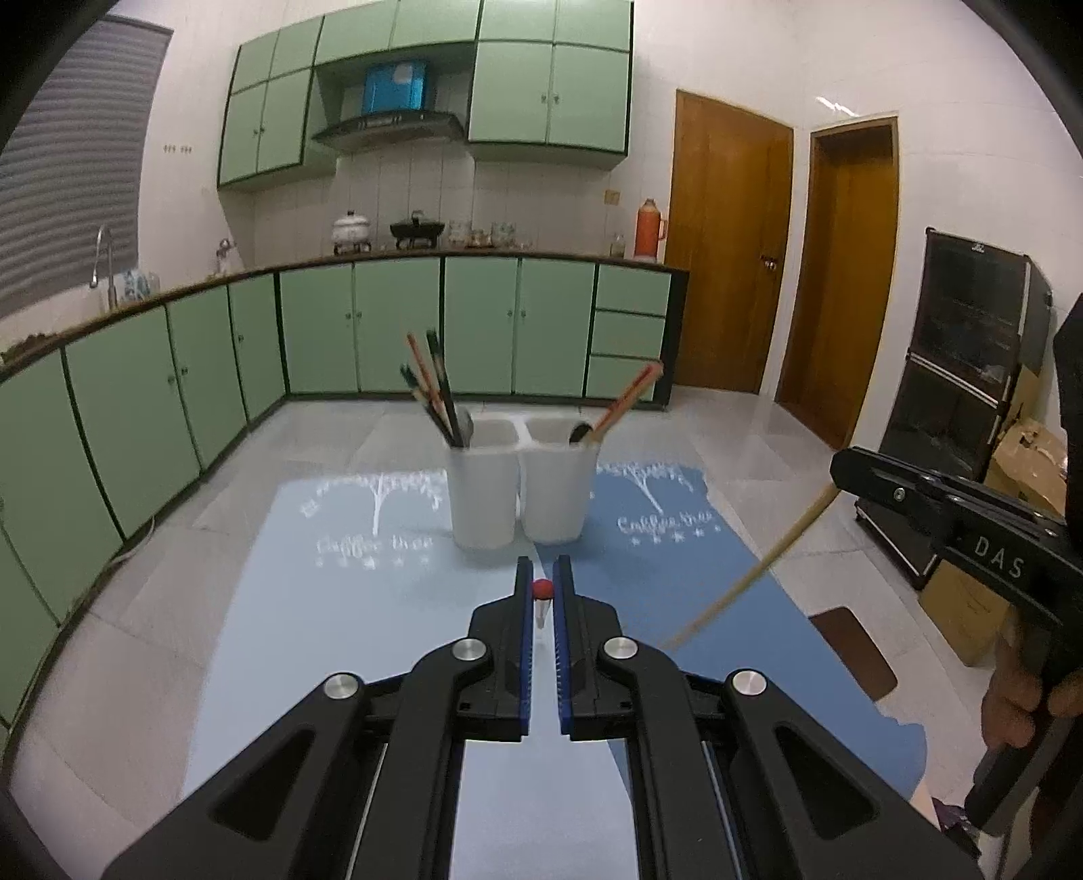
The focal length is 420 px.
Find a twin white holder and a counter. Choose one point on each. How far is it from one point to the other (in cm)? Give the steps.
Twin white holder: pixel (517, 488), depth ≈ 41.1 cm
Counter: pixel (270, 609), depth ≈ 31.7 cm
Difference in the image plane ≈ 26.2 cm
Depth difference = 41.1 - 31.7 = 9.4 cm
Total distance = sqrt(difference in the image plane^2 + depth difference^2) = sqrt(26.2^2 + 9.4^2) = 27.8 cm
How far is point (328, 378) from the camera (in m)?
2.035
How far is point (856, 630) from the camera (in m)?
0.632
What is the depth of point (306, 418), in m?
1.871
